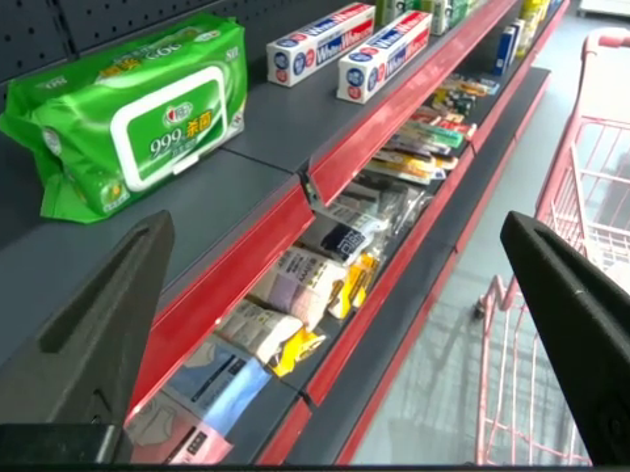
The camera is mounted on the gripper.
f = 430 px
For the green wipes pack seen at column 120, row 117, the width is 0.108 m.
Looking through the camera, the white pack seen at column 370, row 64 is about 0.452 m away.
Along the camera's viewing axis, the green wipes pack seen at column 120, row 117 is 0.305 m out.
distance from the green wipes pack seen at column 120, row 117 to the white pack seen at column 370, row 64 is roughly 0.268 m
